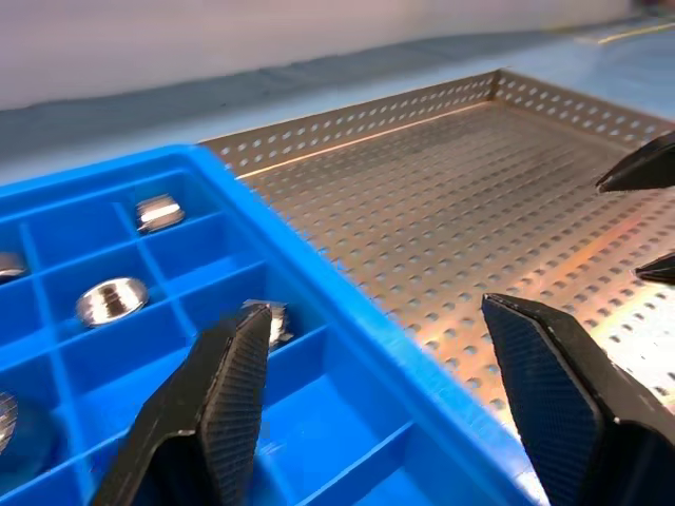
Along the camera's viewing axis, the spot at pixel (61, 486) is 14.5 centimetres out.
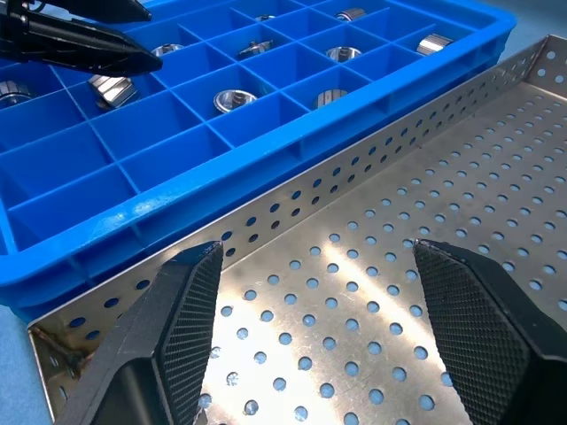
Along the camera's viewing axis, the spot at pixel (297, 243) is 21.3 centimetres out.
